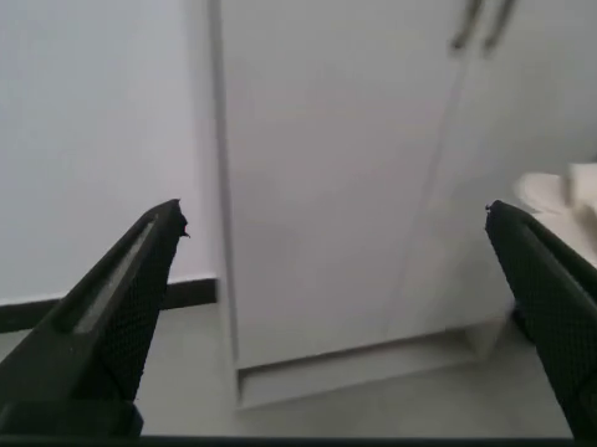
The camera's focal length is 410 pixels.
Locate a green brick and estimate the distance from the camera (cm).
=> Not visible.
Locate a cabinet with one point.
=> [331, 186]
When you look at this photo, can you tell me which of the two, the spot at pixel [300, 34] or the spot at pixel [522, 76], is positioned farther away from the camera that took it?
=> The spot at pixel [522, 76].
